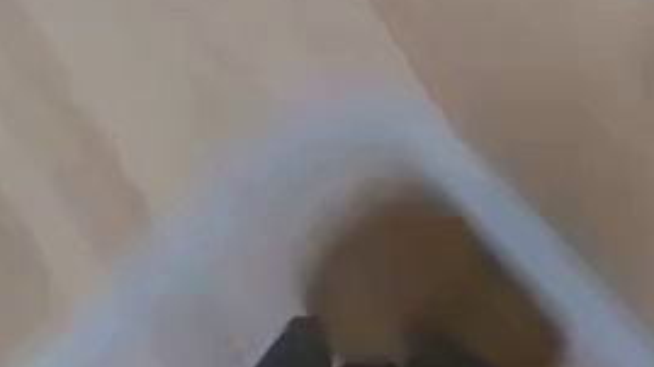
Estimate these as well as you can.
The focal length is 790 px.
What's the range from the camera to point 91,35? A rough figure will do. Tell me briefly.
Point 91,35 lies at roughly 0.25 m from the camera.
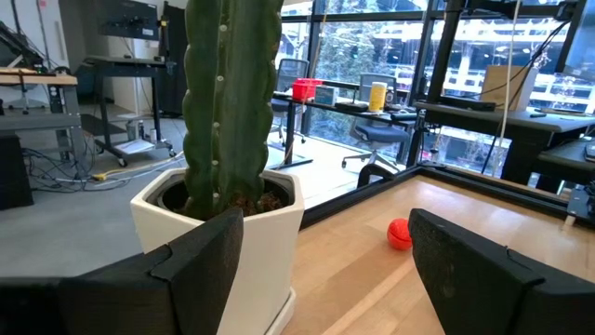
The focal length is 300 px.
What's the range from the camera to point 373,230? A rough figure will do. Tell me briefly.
Point 373,230 lies at roughly 0.49 m from the camera.
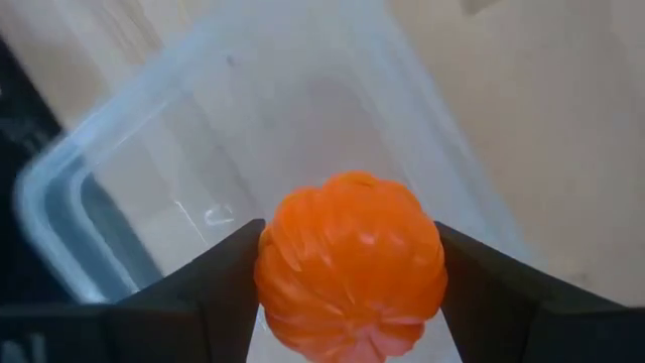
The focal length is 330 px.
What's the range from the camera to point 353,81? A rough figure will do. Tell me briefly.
Point 353,81 lies at roughly 0.16 m from the camera.
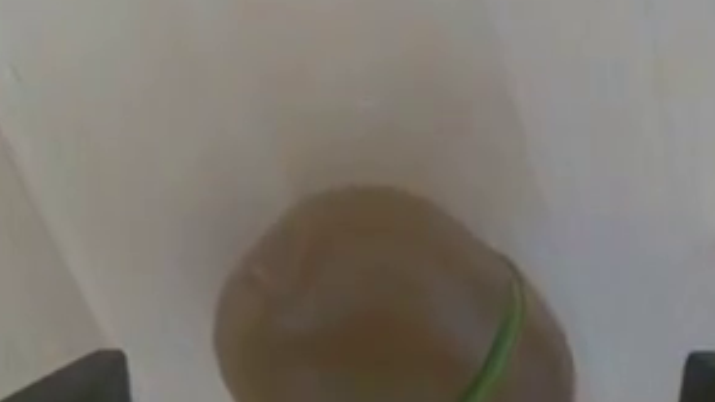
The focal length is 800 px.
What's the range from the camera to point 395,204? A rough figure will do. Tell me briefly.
Point 395,204 lies at roughly 0.15 m from the camera.
